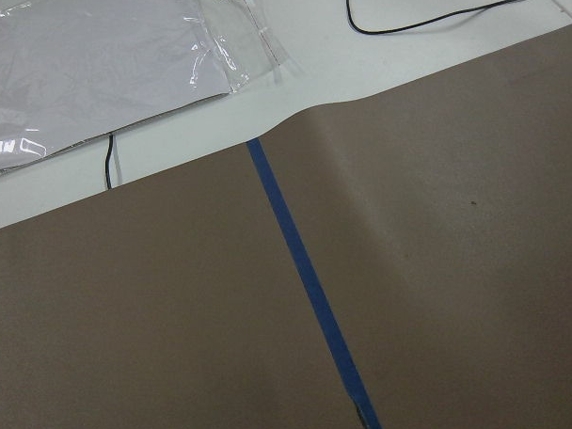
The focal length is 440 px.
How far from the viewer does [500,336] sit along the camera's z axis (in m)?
0.25

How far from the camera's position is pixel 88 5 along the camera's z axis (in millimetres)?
623

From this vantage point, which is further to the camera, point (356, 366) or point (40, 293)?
point (40, 293)

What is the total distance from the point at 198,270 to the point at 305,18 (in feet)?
1.33

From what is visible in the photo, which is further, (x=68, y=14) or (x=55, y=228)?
(x=68, y=14)

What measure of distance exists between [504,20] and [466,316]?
424mm

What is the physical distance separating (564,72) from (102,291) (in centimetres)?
38.1

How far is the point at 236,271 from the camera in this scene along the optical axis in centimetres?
29.1

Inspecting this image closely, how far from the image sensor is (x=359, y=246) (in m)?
0.29

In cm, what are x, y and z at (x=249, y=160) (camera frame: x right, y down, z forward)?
(-2.8, -4.1, 33.4)

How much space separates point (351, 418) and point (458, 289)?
100mm

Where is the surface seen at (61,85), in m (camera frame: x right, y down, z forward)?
(-0.282, -0.162, 0.551)

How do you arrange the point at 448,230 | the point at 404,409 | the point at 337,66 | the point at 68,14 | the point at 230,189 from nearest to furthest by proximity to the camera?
the point at 404,409 → the point at 448,230 → the point at 230,189 → the point at 337,66 → the point at 68,14

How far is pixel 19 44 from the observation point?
600 millimetres

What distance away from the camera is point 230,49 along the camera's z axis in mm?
553

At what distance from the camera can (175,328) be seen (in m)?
0.28

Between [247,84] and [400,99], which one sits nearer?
[400,99]

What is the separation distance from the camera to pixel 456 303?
0.26 meters

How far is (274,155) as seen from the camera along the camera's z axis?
1.090ft

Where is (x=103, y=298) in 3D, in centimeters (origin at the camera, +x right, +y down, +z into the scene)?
(-12.3, 5.7, 29.4)

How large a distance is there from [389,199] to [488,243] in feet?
0.23

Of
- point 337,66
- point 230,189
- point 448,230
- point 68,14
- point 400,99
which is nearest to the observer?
point 448,230

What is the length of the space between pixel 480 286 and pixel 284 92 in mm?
327
